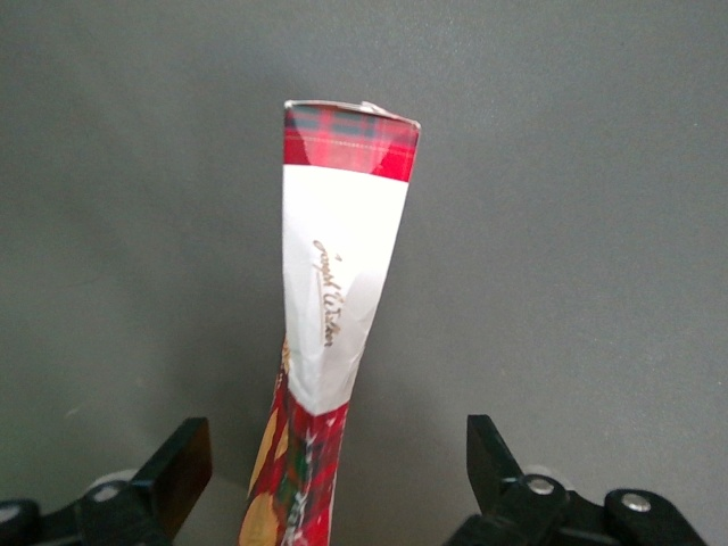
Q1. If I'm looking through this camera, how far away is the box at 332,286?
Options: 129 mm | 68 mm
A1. 129 mm

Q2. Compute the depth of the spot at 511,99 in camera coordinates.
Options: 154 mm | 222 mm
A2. 222 mm

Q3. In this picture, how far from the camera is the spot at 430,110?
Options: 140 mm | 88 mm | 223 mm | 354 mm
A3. 223 mm

